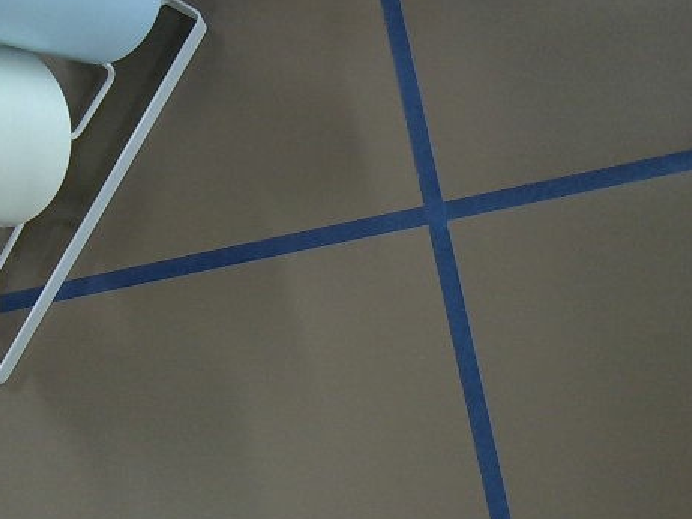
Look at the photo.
From this vantage point, how far off is the point at [518, 401]? about 36cm
Find the depth of the point at [306, 405]. about 36cm
What depth would a depth sensor at the camera report for the point at [239, 378]? about 36cm
How much distance separates the camera from the point at [320, 300]? about 37cm
What depth does the camera see the point at [153, 492] at? about 36cm
Estimate depth: the point at [152, 380]. about 36cm
